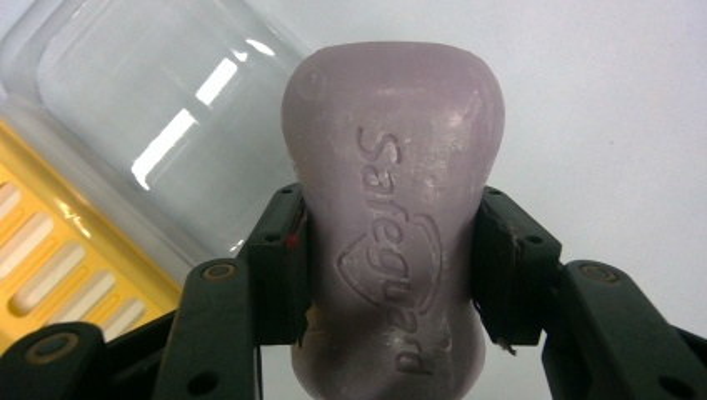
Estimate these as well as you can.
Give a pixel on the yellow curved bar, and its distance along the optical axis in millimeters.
No yellow curved bar in view
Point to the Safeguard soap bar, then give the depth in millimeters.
<392, 207>, 70 millimetres
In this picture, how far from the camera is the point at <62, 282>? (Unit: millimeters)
Approx. 156 millimetres
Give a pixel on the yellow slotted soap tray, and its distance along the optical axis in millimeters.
<59, 257>, 154 millimetres
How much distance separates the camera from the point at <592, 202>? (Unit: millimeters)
Approx. 174 millimetres
